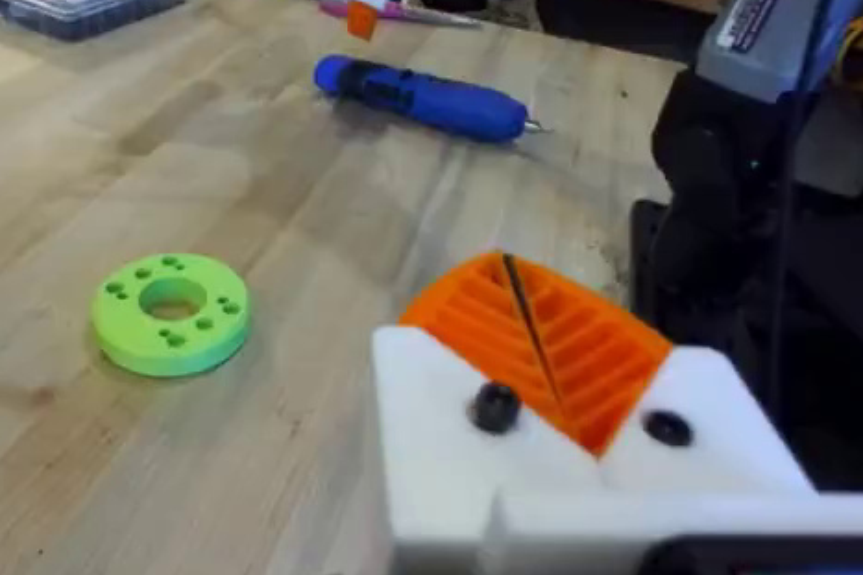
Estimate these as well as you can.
Quick check: width of the green disc @ column 172, row 300 (millimeters)? Just the number.
84
Give your best guess for how wide the blue screwdriver @ column 477, row 113 is. [millimeters] Just the number.
43
How far into the scene is the green disc @ column 172, row 300, counting from the camera (millimeters)? Just the number.
404
Judging from the image, how far is the blue screwdriver @ column 477, row 113 from the green disc @ column 172, row 300 (millimeters)? Just the number.
328
What's the real length of the blue screwdriver @ column 477, row 113, longest dimension (millimeters)? Just the number.
225
